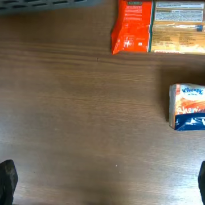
Q1. Give me the fingertip distance to the orange biscuit packet located at [195, 25]. I need it in inches. A rough figure will do. Return JSON.
A1. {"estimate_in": 11}

